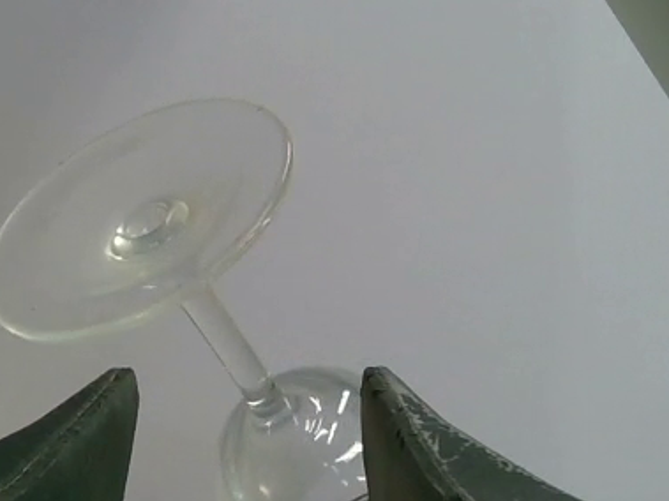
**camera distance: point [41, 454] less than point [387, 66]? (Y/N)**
Y.

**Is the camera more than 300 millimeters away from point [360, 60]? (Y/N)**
Y.

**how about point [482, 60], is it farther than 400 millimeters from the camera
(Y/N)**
Y.

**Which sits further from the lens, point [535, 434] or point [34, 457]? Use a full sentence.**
Of point [34, 457] and point [535, 434], the one sitting further away is point [535, 434].

